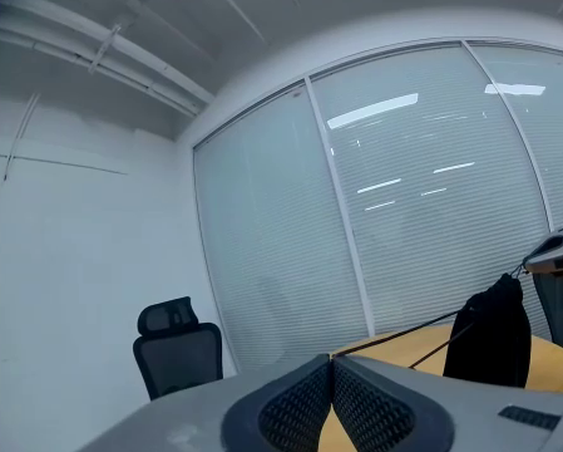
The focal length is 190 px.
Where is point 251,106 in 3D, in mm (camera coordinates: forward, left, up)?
(1365, 248, 891)

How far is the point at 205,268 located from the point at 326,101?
54.53 inches

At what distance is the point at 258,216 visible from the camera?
1.210 metres

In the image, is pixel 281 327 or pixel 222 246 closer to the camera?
pixel 281 327

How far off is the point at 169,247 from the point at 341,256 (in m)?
1.214

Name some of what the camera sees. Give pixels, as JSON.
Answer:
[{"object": "bag", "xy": [493, 334]}, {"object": "taut string", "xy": [389, 338]}]

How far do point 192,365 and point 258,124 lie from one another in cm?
149.5

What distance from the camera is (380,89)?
91.6cm

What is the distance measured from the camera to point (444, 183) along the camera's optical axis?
702 mm

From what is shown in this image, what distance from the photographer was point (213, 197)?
1440 millimetres

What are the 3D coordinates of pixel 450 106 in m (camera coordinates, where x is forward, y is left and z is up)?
(0.709, -0.845, 0.708)

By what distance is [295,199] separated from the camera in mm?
1095

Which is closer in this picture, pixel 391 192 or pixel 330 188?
pixel 391 192

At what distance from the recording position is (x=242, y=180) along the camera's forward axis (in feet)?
4.311

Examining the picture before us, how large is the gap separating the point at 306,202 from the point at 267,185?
295 mm

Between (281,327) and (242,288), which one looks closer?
(281,327)

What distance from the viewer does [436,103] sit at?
2.457 ft

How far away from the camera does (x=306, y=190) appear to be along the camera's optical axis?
3.499 feet
